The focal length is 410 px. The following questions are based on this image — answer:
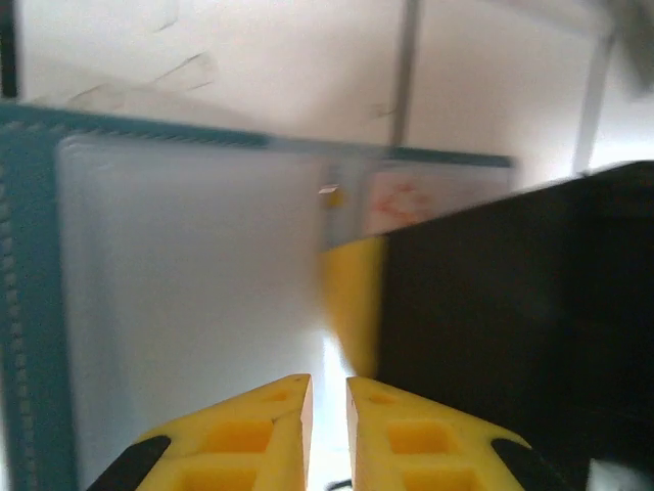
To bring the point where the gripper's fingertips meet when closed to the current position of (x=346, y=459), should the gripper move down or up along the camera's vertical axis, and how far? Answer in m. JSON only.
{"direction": "down", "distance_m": 0.042}

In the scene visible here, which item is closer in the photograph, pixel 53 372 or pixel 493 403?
pixel 493 403

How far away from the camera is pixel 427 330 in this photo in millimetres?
80

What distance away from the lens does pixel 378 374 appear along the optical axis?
8.7 centimetres

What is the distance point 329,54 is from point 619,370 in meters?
0.10

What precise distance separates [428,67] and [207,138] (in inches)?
2.97

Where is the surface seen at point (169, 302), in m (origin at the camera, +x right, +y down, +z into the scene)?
(-0.041, 0.014, 0.106)

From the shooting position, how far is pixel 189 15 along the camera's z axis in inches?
3.77

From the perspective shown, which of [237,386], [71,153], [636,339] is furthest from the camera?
[237,386]

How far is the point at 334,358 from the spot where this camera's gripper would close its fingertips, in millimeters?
40

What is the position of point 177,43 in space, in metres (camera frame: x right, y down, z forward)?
(-0.035, -0.049, 0.096)

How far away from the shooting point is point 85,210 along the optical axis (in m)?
0.09

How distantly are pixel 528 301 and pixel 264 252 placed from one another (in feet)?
0.23

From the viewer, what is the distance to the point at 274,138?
111mm

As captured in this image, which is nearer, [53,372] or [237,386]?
[53,372]

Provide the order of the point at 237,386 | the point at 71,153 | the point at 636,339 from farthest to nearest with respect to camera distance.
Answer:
the point at 237,386 > the point at 71,153 > the point at 636,339

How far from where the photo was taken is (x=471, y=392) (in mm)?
75

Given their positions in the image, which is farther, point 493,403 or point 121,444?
point 121,444

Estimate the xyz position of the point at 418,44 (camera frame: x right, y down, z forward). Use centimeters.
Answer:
(2.9, -6.4, 12.7)

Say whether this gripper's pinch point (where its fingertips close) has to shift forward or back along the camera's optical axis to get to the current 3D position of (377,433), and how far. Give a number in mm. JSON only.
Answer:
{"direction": "back", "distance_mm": 28}

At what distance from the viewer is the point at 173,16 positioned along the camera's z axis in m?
0.09

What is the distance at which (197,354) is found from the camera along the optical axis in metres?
0.11

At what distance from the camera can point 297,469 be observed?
6.5 centimetres

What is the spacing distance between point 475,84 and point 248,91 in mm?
82

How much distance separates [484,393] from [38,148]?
10.4 cm

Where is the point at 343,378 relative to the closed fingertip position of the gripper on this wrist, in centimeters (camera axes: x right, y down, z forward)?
(0.5, 1.0, 4.3)
